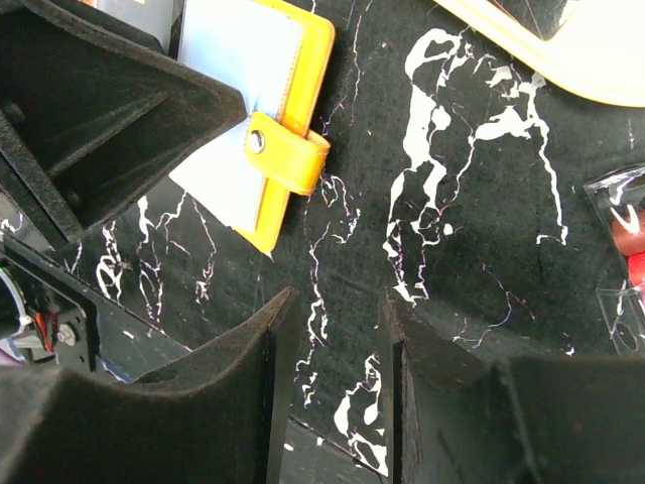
<question>Please tell me whether the point at <469, 346> or the point at <338, 448> is farther from the camera.</question>
<answer>The point at <338, 448>.</answer>
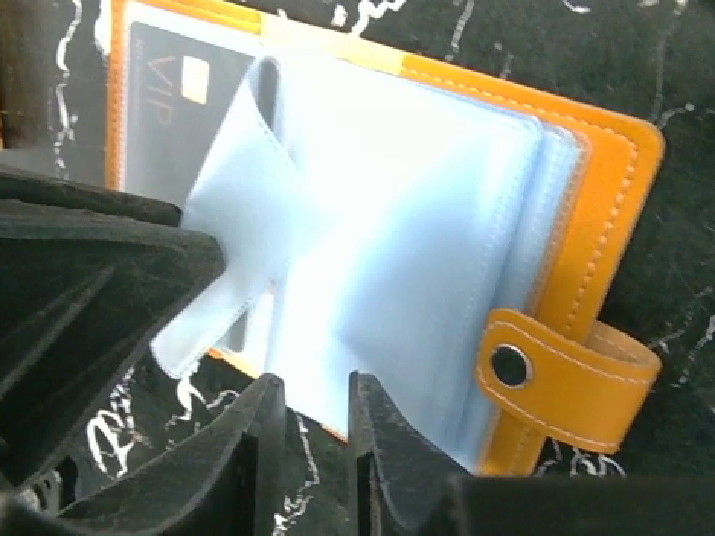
<question>Please tell me whether the point at <642, 156> or the point at <406, 392> is farther from the camera.</question>
<answer>The point at <406, 392>.</answer>
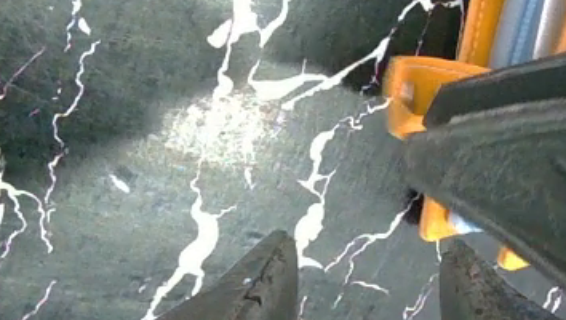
<question>Please tell me whether the point at <499, 173> or the point at <405, 80> is farther from the camera.</question>
<answer>The point at <405, 80>.</answer>
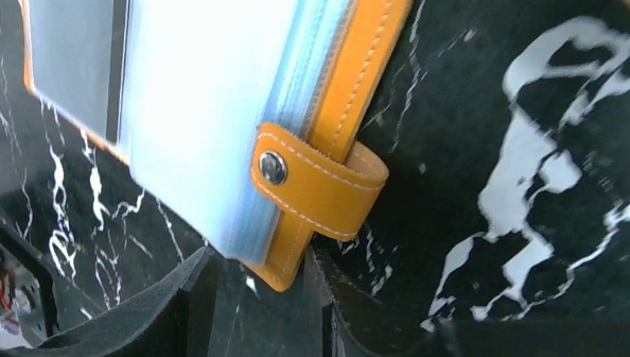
<question>Please tell me whether the point at <104, 257> or the point at <251, 60> is farther from the camera.</question>
<answer>The point at <104, 257>.</answer>
